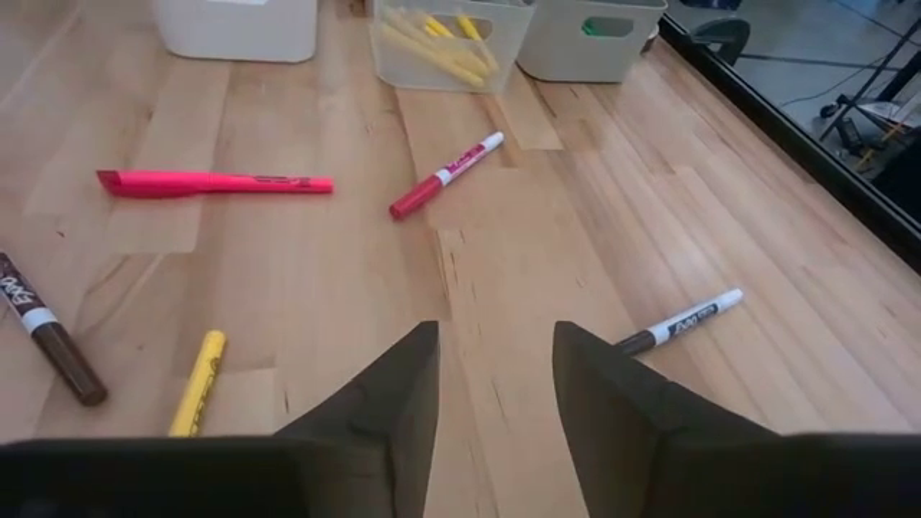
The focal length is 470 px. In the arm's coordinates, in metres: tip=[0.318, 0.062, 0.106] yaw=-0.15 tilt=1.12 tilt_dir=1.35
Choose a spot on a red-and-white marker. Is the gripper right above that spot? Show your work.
Red-and-white marker: at (436, 182)
Going straight down, the gripper lands at: (436, 501)
Offset right in the picture ≈ -0.008 m
Offset up in the picture ≈ 0.201 m
Picture right, in the arm's axes = (cos(yaw), sin(yaw)) = (cos(-0.15), sin(-0.15)) = (0.989, -0.149)
Picture up, in the arm's axes = (-sin(yaw), cos(yaw)) = (0.149, 0.989)
Move = offset right * picture right + offset up * picture up = -0.008 * (0.989, -0.149) + 0.201 * (0.149, 0.989) = (0.022, 0.200) m
Target = tip + move = (0.318, 0.062) + (0.022, 0.200) = (0.340, 0.262) m
Distance to move = sqrt(0.022^2 + 0.200^2) = 0.201 m
Lined up (within 0.02 m)? 0.201 >= 0.02, so no
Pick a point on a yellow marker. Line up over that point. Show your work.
Yellow marker: at (196, 394)
Going straight down, the gripper lands at: (436, 501)
Offset right in the picture ≈ -0.107 m
Offset up in the picture ≈ 0.034 m
Picture right, in the arm's axes = (cos(yaw), sin(yaw)) = (cos(-0.15), sin(-0.15)) = (0.989, -0.149)
Picture up, in the arm's axes = (-sin(yaw), cos(yaw)) = (0.149, 0.989)
Move = offset right * picture right + offset up * picture up = -0.107 * (0.989, -0.149) + 0.034 * (0.149, 0.989) = (-0.101, 0.050) m
Target = tip + move = (0.318, 0.062) + (-0.101, 0.050) = (0.217, 0.112) m
Distance to move = sqrt((-0.101)^2 + 0.050^2) = 0.113 m
Lined up already (within 0.02 m)? 0.113 >= 0.02, so no
